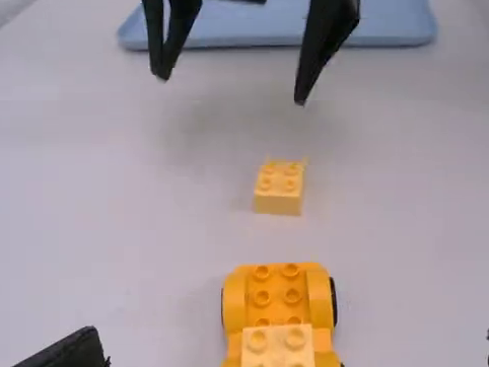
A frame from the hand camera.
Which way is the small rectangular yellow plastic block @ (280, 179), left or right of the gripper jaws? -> left
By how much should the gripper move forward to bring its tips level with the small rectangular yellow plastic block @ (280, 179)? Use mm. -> 187
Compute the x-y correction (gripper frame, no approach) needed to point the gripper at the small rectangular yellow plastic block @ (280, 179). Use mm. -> left by 11, down by 36
